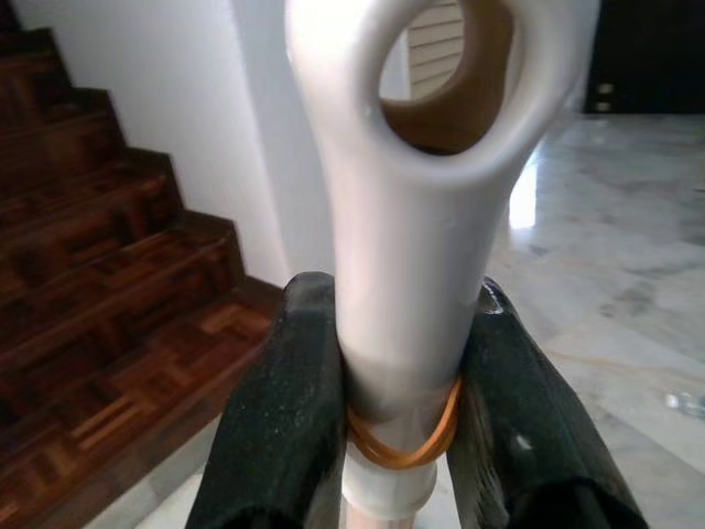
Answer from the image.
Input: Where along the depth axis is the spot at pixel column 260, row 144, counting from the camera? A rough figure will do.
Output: Depth: 37 inches.
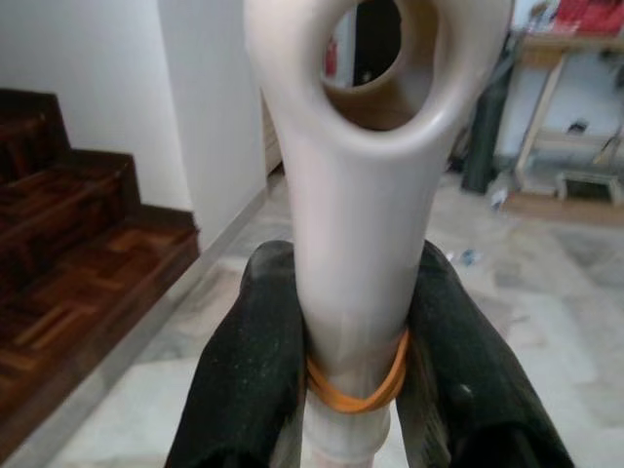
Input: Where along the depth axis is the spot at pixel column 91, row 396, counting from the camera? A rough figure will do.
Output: Depth: 35 inches.
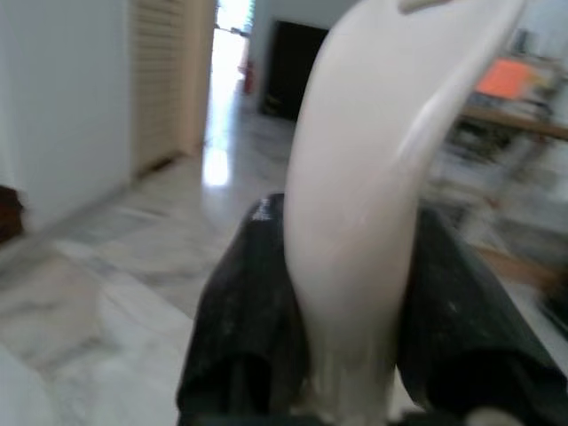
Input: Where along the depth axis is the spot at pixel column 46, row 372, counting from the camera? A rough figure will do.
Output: Depth: 34 inches.
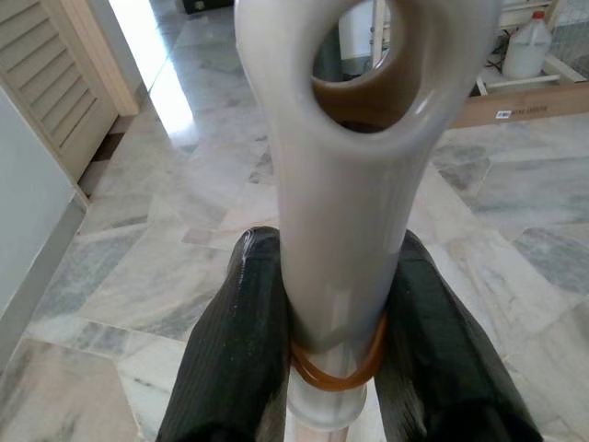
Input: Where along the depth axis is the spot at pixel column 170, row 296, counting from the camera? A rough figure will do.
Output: Depth: 40 inches.
